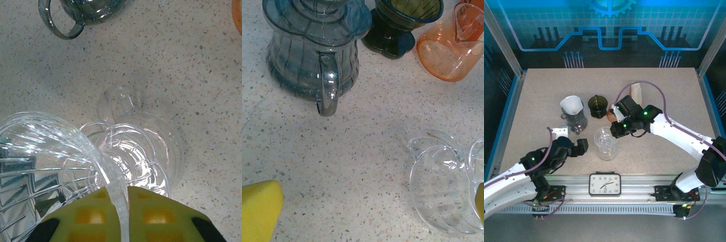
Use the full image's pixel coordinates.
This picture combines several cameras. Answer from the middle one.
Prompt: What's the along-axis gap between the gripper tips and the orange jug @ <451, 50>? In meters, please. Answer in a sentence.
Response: In the gripper's forward direction, the gap from the tips to the orange jug @ <451, 50> measures 0.323m.

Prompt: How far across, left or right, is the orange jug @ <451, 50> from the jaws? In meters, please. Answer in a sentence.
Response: Relative to the jaws, the side-to-side position of the orange jug @ <451, 50> is 0.136m to the right.

